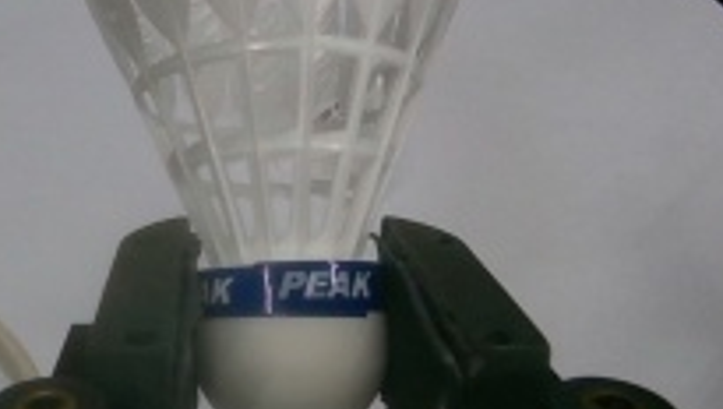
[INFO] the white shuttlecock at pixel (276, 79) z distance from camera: 9.0 centimetres
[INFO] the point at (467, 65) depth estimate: 46.5 centimetres
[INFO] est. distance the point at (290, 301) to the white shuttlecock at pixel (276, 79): 2.6 centimetres
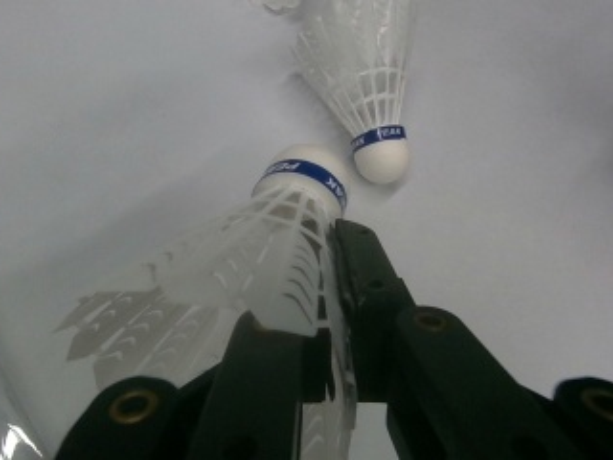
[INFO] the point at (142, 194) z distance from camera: 17.6 centimetres
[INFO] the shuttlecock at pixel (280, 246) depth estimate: 9.3 centimetres
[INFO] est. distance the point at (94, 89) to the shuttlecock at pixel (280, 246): 15.5 centimetres
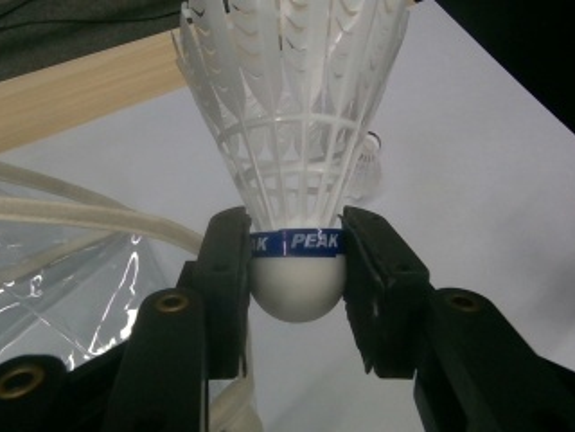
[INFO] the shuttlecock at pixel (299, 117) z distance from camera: 8.8 centimetres
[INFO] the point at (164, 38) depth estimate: 46.0 centimetres
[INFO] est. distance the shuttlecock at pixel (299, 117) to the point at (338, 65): 1.4 centimetres
